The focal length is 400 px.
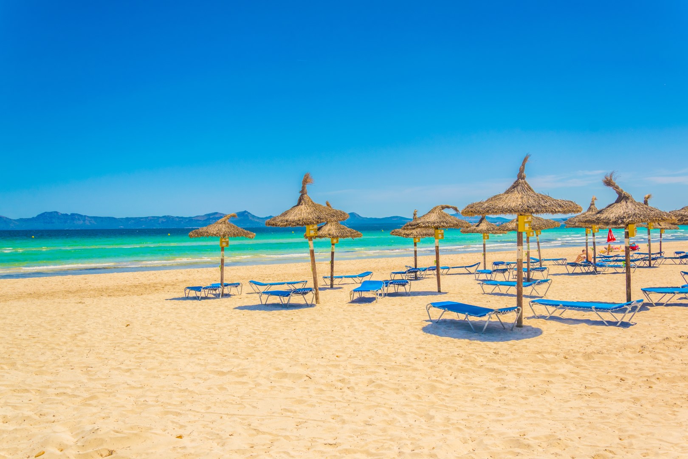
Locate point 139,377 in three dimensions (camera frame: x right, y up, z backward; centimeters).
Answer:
(-254, -184, -500)

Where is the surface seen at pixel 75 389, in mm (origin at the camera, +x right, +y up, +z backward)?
(-3055, -1826, -4578)

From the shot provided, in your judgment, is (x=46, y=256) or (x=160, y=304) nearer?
(x=160, y=304)

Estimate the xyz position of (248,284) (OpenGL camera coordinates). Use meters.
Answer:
(-3.41, -1.97, -14.31)

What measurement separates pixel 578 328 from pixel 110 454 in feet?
22.9

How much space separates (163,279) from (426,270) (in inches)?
433

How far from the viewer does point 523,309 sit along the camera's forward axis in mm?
8172

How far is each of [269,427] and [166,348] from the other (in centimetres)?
332

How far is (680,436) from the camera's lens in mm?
3375

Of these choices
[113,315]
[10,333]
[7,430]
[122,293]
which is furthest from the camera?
[122,293]

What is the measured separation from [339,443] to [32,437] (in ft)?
8.62

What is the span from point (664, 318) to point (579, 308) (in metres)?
1.66

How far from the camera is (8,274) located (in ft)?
64.7

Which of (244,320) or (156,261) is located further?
(156,261)

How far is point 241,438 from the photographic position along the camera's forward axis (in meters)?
3.47

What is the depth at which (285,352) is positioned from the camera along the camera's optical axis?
19.6 feet

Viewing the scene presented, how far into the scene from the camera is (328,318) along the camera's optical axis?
8.27 meters

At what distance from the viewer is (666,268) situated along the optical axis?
51.6 ft

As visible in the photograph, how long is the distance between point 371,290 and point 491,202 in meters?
3.80

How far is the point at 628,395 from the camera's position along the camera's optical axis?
427cm

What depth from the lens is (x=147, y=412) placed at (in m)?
3.99

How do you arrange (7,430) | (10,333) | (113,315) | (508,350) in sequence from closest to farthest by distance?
1. (7,430)
2. (508,350)
3. (10,333)
4. (113,315)

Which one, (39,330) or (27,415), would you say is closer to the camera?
(27,415)
